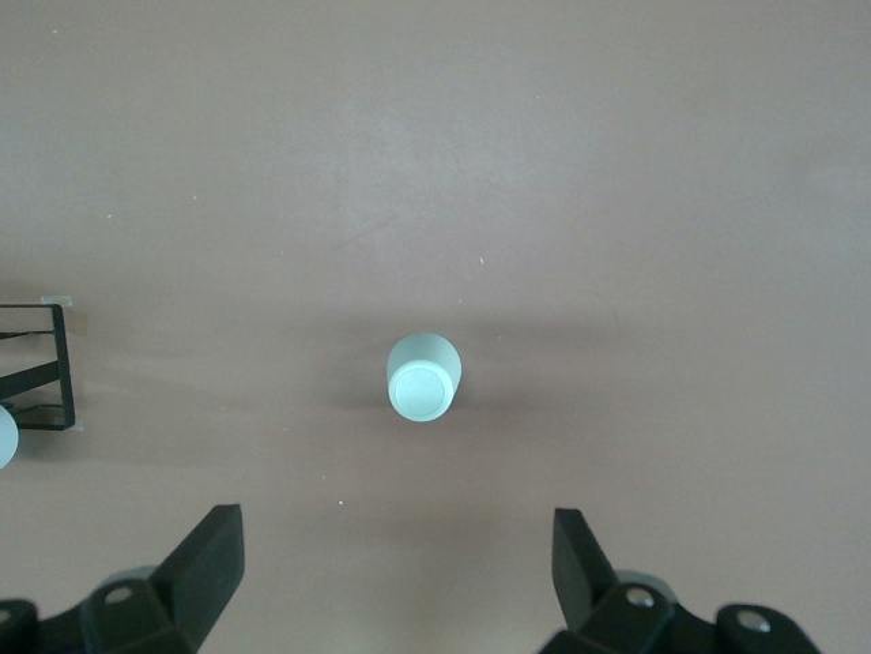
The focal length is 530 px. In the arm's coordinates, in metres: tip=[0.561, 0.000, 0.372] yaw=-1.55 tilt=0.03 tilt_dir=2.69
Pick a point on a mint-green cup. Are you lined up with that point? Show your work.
Mint-green cup: pixel (425, 368)
Spot straight below the gripper: (430, 335)
Error right in the picture ~ -0.002 m
Error up in the picture ~ -0.017 m
Picture right, in the arm's axes = (cos(yaw), sin(yaw)) = (cos(-1.55), sin(-1.55)) = (0.021, -1.000)
Picture up, in the arm's axes = (-sin(yaw), cos(yaw)) = (1.000, 0.021)
Move = error right * picture right + error up * picture up = -0.002 * (0.021, -1.000) + (-0.017) * (1.000, 0.021) = (-0.017, 0.002) m
New position = tip + move = (0.561, 0.000) + (-0.017, 0.002) = (0.544, 0.002) m
Distance to move = sqrt((-0.017)**2 + 0.002**2) = 0.017 m
Lined up (within 0.02 m)? 0.017 < 0.02, so yes
